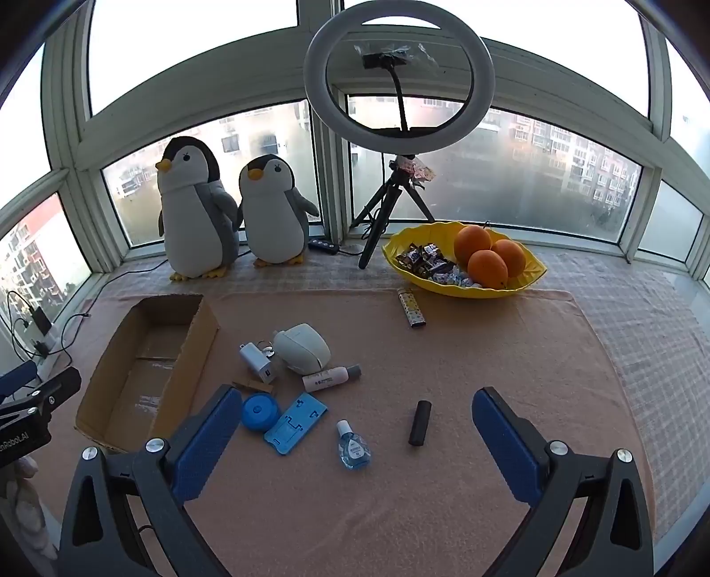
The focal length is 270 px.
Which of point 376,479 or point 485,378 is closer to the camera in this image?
point 376,479

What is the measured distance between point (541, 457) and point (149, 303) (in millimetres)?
530

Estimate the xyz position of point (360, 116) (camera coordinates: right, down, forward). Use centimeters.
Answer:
(0.8, -36.5, 42.6)

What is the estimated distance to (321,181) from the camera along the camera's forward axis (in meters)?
0.493

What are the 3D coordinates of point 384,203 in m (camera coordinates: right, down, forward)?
(0.050, -0.182, 0.451)

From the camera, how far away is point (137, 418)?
27.5cm

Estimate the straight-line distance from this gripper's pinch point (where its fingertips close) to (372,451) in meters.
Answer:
0.181

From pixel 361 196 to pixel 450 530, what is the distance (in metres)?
0.585

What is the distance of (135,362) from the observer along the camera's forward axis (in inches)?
13.73

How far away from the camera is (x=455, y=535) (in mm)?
189

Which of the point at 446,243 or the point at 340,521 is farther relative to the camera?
the point at 446,243

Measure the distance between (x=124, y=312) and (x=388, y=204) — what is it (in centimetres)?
59.9

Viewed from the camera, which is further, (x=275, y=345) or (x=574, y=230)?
(x=574, y=230)

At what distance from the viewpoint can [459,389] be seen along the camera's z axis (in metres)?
0.314

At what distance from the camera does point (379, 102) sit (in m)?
0.409

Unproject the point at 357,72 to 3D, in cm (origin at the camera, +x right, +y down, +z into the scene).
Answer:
(0.2, -36.7, 30.9)

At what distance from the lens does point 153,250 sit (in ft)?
1.999

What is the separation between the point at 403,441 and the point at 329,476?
8.9 centimetres

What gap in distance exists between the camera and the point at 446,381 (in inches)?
12.78

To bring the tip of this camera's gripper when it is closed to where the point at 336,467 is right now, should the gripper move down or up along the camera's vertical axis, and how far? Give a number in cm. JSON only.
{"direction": "down", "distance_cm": 13.0}

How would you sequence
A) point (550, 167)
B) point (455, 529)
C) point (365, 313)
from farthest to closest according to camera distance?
1. point (550, 167)
2. point (365, 313)
3. point (455, 529)

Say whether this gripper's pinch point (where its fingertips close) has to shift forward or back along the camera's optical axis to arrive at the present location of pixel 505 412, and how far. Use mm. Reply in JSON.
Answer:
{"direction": "back", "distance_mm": 46}

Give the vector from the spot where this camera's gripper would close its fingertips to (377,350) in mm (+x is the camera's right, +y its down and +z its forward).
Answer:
(28, 19, 238)

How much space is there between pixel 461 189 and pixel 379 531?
61.7 cm

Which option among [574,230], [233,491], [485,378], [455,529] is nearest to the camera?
[455,529]

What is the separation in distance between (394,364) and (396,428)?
0.089 m

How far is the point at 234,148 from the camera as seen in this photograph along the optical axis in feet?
1.525
